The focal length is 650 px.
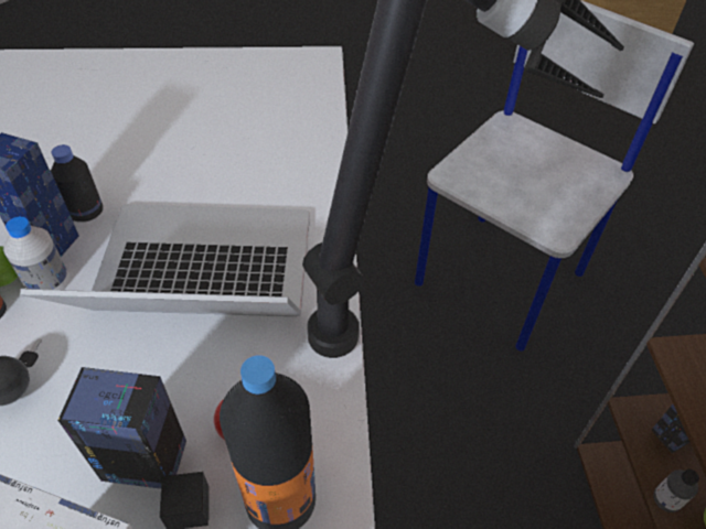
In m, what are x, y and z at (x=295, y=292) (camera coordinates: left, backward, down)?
(0.089, -1.008, 0.043)

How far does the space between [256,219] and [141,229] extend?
0.189 meters

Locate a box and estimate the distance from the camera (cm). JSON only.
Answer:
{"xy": [24, 186], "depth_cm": 93.8}

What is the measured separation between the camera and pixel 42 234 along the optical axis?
0.955 metres

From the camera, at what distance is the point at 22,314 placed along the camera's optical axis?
98.7 centimetres

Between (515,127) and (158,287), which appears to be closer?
(158,287)

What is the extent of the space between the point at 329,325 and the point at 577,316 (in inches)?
53.73

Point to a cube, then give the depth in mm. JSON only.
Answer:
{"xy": [184, 500], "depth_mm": 763}

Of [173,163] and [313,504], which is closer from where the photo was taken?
[313,504]

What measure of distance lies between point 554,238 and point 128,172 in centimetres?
102.4

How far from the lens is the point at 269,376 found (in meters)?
0.573

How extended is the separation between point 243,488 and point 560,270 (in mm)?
1691

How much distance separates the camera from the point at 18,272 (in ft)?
3.167

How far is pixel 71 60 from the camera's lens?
1.418 m

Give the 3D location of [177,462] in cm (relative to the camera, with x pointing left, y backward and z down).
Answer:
(22.3, -82.8, 25.1)

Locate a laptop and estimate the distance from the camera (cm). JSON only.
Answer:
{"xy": [198, 262], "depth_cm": 104.2}

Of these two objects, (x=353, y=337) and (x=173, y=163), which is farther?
(x=173, y=163)

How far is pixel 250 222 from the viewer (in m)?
1.103

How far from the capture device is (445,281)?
213.5cm

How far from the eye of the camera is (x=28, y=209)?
3.140ft
